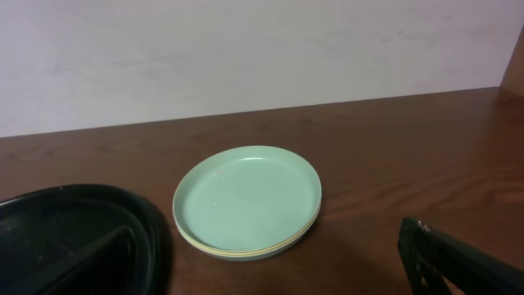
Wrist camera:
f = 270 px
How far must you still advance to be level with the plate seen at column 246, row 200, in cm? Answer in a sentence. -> Ignoring sideways offset, the plate seen at column 246, row 200 is ahead of the fingertips along the gripper's pointing direction by 21.1 cm.
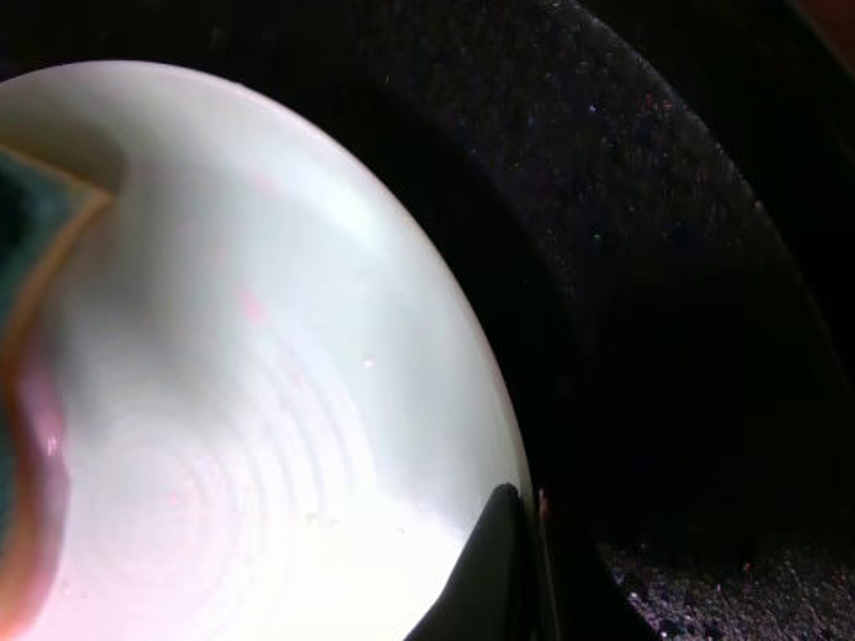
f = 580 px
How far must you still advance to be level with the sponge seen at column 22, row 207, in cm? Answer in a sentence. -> Ignoring sideways offset, the sponge seen at column 22, row 207 is ahead of the fingertips along the gripper's pointing direction by 4.9 cm.
